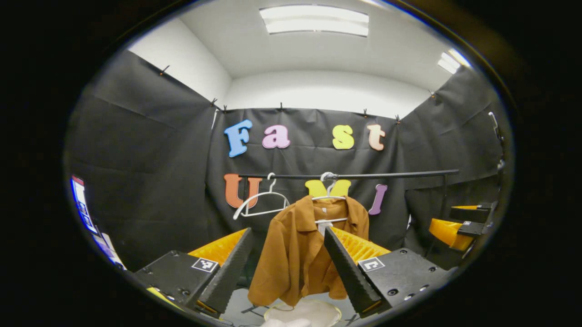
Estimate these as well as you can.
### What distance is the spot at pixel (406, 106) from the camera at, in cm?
About 130.8 cm

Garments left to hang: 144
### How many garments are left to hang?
144 garments

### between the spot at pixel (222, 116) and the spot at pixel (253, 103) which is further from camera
The spot at pixel (253, 103)

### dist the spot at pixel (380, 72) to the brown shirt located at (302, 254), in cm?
About 254.0 cm

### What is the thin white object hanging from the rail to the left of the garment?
An empty clothes hanger

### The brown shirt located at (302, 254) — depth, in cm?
About 39.5 cm

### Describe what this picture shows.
A fisheye view shows gripper jaws in front of a brown garment hanging on a rail, with colourful letters on a black curtain behind it.

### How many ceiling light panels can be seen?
There are two ceiling light panels in view.

